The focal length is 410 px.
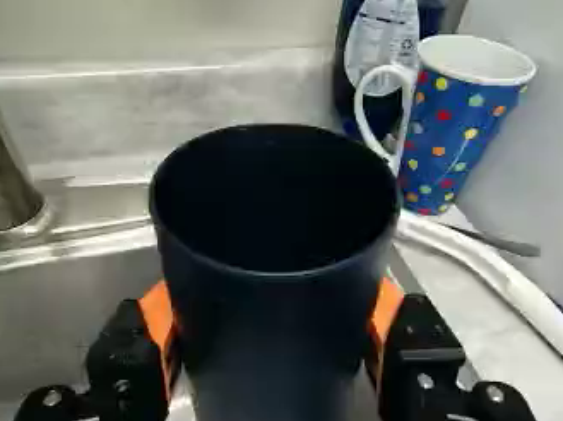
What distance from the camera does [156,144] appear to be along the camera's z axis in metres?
0.422

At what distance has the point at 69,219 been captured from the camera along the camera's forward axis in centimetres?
33.9

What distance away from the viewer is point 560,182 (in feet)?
1.023

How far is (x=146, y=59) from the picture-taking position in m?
0.383

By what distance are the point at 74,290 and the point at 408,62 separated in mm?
353

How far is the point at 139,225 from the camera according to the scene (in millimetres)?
351

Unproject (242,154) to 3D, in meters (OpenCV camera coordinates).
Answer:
(-0.014, -0.019, 0.138)

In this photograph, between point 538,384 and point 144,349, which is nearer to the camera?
point 144,349

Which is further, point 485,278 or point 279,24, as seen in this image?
point 279,24

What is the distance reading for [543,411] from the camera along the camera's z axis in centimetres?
27.2

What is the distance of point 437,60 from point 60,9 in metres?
0.315

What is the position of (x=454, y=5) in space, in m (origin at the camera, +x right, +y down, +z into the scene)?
(0.165, -0.196, 0.393)

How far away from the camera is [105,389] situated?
11.9 centimetres

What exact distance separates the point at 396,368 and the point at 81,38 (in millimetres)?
375

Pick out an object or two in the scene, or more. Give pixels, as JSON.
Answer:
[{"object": "tapered dark navy cup", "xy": [271, 377]}]

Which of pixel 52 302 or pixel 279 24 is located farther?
pixel 279 24

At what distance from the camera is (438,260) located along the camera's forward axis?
0.358 metres

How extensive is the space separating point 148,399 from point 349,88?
0.347 meters
